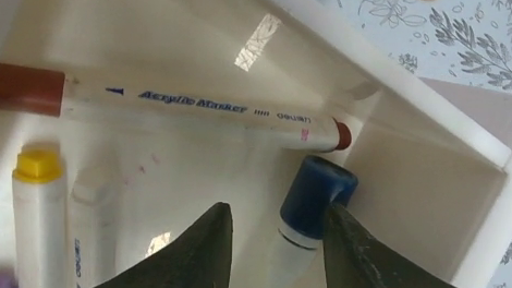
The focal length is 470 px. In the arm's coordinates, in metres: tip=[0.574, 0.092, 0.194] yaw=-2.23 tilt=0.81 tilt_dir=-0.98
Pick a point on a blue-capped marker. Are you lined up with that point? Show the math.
Blue-capped marker: at (324, 184)
Spot straight below the gripper: (257, 196)
Error right in the picture ≈ 0.016 m
Error up in the picture ≈ 0.007 m
Picture right, in the arm's axes = (cos(yaw), sin(yaw)) = (cos(-2.23), sin(-2.23)) = (-0.612, -0.790)
Picture up, in the arm's axes = (-sin(yaw), cos(yaw)) = (0.790, -0.612)
Move = error right × picture right + error up × picture up = 0.016 × (-0.612, -0.790) + 0.007 × (0.790, -0.612) = (-0.004, -0.017) m
New position = tip + move = (0.574, 0.092) + (-0.004, -0.017) = (0.570, 0.075) m
Distance to move = √((-0.004)² + (-0.017)²) = 0.017 m
Lined up (within 0.02 m)? 0.017 < 0.02, so yes
